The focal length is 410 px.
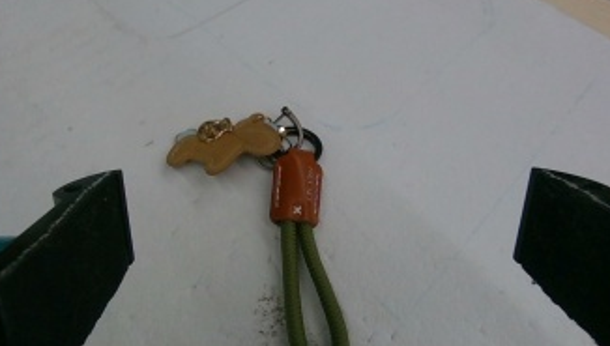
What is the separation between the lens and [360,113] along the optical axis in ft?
0.77

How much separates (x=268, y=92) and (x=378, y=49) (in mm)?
80

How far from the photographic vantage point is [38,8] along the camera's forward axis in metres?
0.25

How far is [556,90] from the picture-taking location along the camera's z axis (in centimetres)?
25.7

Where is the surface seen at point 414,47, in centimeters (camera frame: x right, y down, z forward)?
(7.0, -8.0, 26.4)

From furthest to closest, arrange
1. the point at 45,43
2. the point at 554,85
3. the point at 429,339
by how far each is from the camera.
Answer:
the point at 554,85, the point at 45,43, the point at 429,339

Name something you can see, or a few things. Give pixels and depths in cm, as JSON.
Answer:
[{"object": "green-looped keychain", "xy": [290, 225], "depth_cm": 18.5}]

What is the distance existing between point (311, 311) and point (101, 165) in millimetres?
126

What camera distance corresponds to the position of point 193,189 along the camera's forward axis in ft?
0.66

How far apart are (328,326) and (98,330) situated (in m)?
0.10

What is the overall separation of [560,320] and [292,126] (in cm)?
15.4

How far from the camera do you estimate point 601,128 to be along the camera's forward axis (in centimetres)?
24.6

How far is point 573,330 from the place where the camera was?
186mm

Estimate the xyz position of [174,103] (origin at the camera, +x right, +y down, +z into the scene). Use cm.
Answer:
(-7.3, -3.9, 22.4)

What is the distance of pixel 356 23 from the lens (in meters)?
0.27

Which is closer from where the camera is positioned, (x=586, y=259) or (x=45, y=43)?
(x=586, y=259)

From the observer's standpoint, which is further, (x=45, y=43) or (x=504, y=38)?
(x=504, y=38)

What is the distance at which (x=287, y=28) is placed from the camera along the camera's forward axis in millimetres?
262
